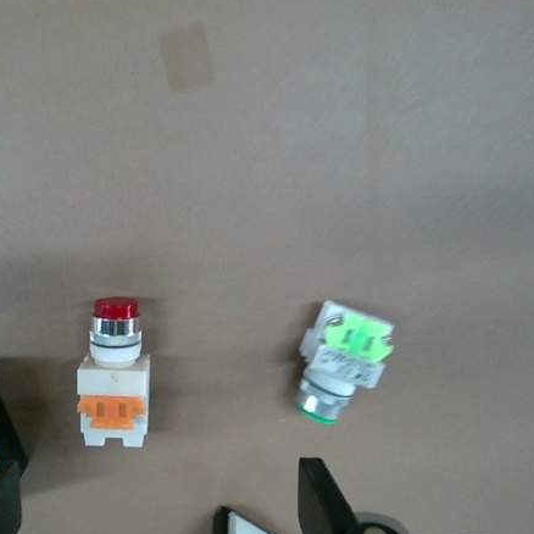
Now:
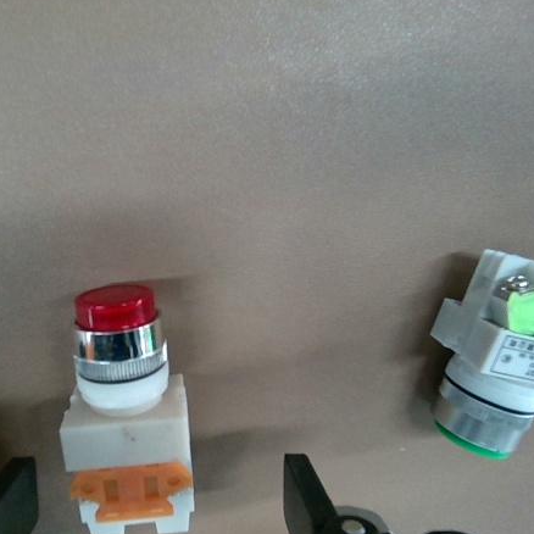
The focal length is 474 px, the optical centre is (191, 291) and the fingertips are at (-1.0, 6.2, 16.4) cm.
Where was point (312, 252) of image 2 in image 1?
[231, 293]
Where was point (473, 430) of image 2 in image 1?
[316, 407]
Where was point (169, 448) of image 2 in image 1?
[135, 388]
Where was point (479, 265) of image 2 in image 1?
[322, 309]
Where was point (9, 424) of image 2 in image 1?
[46, 373]
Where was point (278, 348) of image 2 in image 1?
[208, 346]
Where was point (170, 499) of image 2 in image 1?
[132, 419]
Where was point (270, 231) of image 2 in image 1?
[208, 277]
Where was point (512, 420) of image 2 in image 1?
[336, 400]
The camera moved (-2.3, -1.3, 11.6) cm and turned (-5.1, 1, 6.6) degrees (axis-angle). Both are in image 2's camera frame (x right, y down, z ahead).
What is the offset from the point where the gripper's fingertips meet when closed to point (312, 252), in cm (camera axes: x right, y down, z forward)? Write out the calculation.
In image 1: (231, 293)
Lens distortion: small
With the camera's turn undone = (231, 293) rotated by (5.1, -1, -6.6) degrees = (220, 247)
Parallax in x = 220 − 312 = -92 px
Pixels from centre = 220 − 191 = 29 px
Depth = (focal length × move right − pixels from centre × move ahead) ÷ parallax = (474 × (-2.3) − 29 × 11.6) ÷ (-92) = (-1090.2 − 336.4) ÷ (-92) = -1426.6 ÷ (-92) = 15.5 cm
Right of the camera = (x − centre x) × depth ÷ focal length = (312 − 191) × 15.5 ÷ 474 = 4.0 cm
Down from the camera = (y − centre y) × depth ÷ focal length = (252 − 291) × 15.5 ÷ 474 = -1.3 cm
Offset = (right, down, depth) − fingertips = (4.0, -1.3, 15.5) − (-1.0, 6.2, 16.4) = (5.0, -7.5, -0.9) cm
Would closing now pinch that exact spot? no
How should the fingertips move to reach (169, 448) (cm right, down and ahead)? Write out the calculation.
In image 1: (135, 388)
Lens distortion: small
With the camera's turn undone = (135, 388) rotated by (5.1, -1, -6.6) degrees = (136, 351)
Parallax in y = 351 − 448 = -97 px
Pixels from centre = 351 − 291 = 60 px
Depth = (focal length × move down − pixels from centre × move ahead) ÷ parallax = (474 × (-1.3) − 60 × 11.6) ÷ (-97) = (-616.2 − 696) ÷ (-97) = -1312.2 ÷ (-97) = 13.5 cm
Right of the camera = (x − centre x) × depth ÷ focal length = (169 − 191) × 13.5 ÷ 474 = -0.6 cm
Down from the camera = (y − centre y) × depth ÷ focal length = (448 − 291) × 13.5 ÷ 474 = 4.5 cm
Offset = (right, down, depth) − fingertips = (-0.6, 4.5, 13.5) − (-1.0, 6.2, 16.4) = (0.4, -1.7, -2.9) cm
Would closing now pinch that exact spot? no
